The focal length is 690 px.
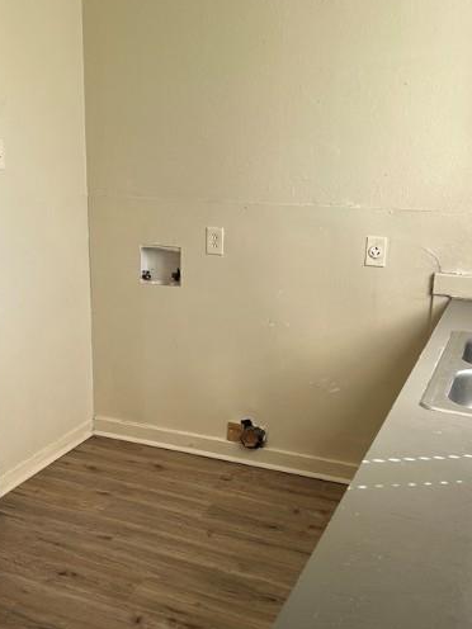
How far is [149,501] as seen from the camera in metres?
2.89

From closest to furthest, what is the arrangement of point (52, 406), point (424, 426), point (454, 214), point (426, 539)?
1. point (426, 539)
2. point (424, 426)
3. point (454, 214)
4. point (52, 406)

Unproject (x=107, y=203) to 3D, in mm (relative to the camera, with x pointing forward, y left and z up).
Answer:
(3248, 611, 527)

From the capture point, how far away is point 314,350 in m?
3.03

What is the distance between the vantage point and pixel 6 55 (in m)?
2.68

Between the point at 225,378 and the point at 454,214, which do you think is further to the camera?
the point at 225,378

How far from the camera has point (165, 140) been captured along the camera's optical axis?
3.06 m

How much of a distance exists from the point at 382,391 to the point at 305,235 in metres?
0.74

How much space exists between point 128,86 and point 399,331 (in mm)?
1598

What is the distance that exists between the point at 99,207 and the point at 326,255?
112cm

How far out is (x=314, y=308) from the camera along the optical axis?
2.99 m

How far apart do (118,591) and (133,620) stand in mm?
154

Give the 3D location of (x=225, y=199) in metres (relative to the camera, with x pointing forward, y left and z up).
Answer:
(3.02, 0.05, 0.50)

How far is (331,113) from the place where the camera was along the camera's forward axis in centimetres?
278

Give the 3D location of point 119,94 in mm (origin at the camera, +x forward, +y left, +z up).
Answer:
(3095, 526, 996)

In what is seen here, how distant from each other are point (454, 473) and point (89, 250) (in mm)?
2379

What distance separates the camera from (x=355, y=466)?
3.06 m

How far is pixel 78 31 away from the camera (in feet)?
10.1

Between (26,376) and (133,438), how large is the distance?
2.34 feet

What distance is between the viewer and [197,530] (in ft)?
8.81

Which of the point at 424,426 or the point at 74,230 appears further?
the point at 74,230

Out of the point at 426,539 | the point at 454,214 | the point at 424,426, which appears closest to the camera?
the point at 426,539
